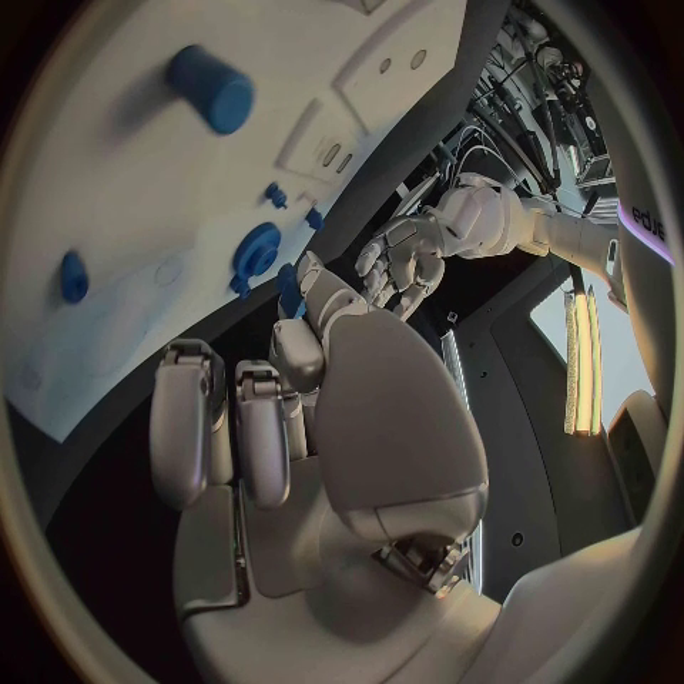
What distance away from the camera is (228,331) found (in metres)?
0.319

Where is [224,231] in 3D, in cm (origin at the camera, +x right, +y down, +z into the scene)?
(-9.5, -7.5, 13.5)

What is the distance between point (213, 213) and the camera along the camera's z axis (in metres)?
0.109

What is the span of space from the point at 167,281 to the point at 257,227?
96 millimetres

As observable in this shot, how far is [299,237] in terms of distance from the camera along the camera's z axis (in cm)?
28.4

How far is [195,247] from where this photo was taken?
0.117m

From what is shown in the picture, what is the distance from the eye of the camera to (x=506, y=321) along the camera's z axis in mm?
1899

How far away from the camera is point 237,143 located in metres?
0.082

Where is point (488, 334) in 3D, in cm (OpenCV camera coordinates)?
(202.7, -8.6, 210.5)

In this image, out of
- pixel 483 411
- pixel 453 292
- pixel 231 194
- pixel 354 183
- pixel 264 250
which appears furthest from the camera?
pixel 453 292

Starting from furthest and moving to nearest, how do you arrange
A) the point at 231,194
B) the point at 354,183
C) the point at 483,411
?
1. the point at 483,411
2. the point at 354,183
3. the point at 231,194

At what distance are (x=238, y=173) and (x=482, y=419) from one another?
218.9 centimetres

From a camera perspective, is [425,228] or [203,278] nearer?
[203,278]

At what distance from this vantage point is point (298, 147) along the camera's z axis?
11.6 cm

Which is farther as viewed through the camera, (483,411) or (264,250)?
(483,411)

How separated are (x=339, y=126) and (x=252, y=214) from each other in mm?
101

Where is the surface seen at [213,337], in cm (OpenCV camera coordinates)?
(-21.2, -0.7, 28.9)

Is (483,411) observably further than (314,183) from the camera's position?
Yes

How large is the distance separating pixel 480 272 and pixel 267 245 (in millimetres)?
3262

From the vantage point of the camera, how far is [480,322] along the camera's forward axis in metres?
2.363

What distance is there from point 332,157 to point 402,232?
108 mm

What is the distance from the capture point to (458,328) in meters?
2.800

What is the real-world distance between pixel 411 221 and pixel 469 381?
2378 mm
